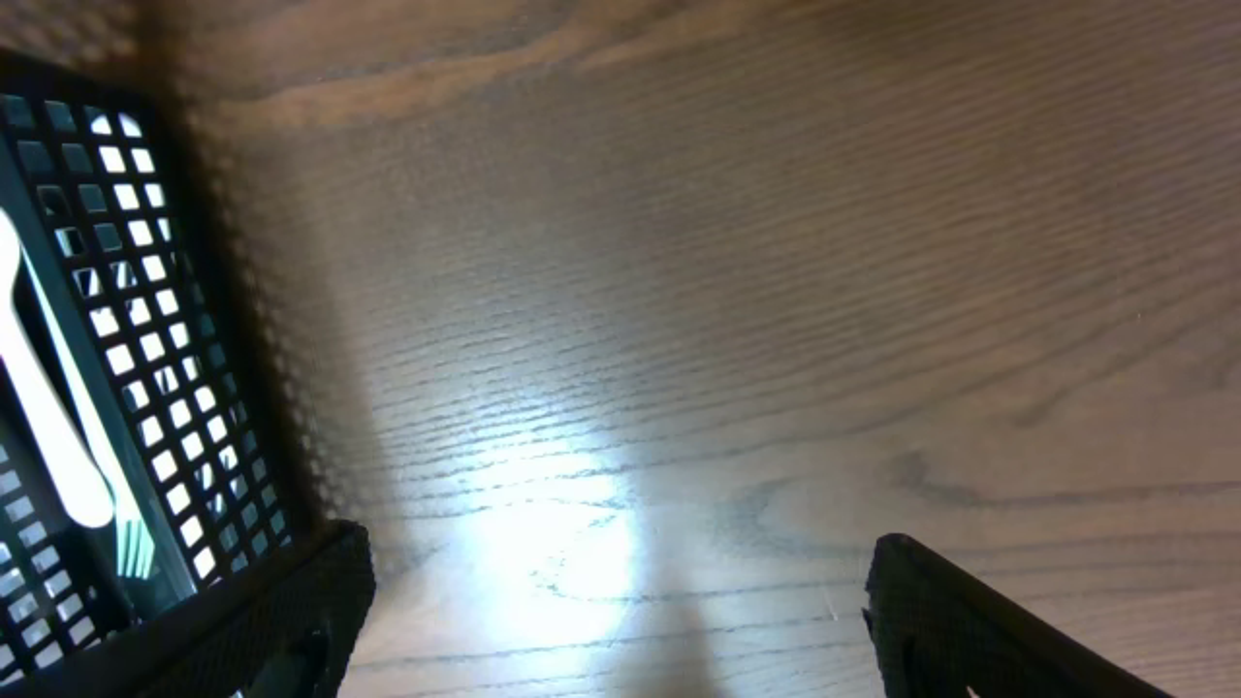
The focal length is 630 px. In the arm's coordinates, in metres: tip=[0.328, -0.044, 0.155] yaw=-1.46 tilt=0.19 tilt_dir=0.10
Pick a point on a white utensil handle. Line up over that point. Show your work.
White utensil handle: at (70, 466)
Where the gripper would land: (616, 333)
Gap right in the image ≈ -0.232 m
Gap up in the image ≈ -0.058 m
Image right, in the arm's axes = (cos(yaw), sin(yaw)) = (cos(-1.46), sin(-1.46)) = (0.111, -0.994)
Image up, in the arm's axes = (-sin(yaw), cos(yaw)) = (0.994, 0.111)
Move = gap right × image right + gap up × image up = -0.232 × (0.111, -0.994) + (-0.058) × (0.994, 0.111) = (-0.083, 0.224) m
New position = tip + move = (0.328, -0.044) + (-0.083, 0.224) = (0.245, 0.180) m
Length of the move = √((-0.083)² + 0.224²) = 0.239 m
Lined up before moving (within 0.02 m)? 0.239 ≥ 0.02, so no
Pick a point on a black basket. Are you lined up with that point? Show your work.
Black basket: at (109, 216)
Where the gripper would land: (616, 333)
Gap right in the image ≈ -0.161 m
Gap up in the image ≈ 0.048 m
Image right, in the arm's axes = (cos(yaw), sin(yaw)) = (cos(-1.46), sin(-1.46)) = (0.111, -0.994)
Image up, in the arm's axes = (-sin(yaw), cos(yaw)) = (0.994, 0.111)
Move = gap right × image right + gap up × image up = -0.161 × (0.111, -0.994) + 0.048 × (0.994, 0.111) = (0.030, 0.165) m
New position = tip + move = (0.328, -0.044) + (0.030, 0.165) = (0.358, 0.121) m
Length of the move = √(0.030² + 0.165²) = 0.168 m
Lined up (within 0.02 m)? 0.168 ≥ 0.02, so no
